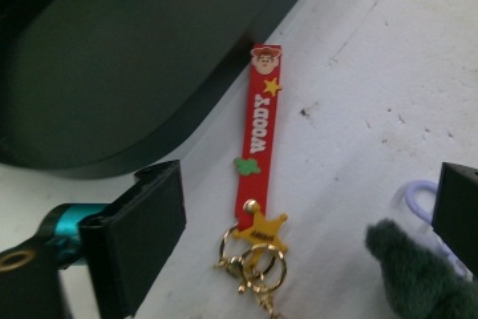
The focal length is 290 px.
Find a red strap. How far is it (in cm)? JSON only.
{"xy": [254, 162], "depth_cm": 15.9}
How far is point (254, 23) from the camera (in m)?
0.159
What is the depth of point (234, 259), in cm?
14.7
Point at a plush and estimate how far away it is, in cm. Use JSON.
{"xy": [429, 294], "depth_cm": 11.3}
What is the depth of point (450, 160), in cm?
16.8
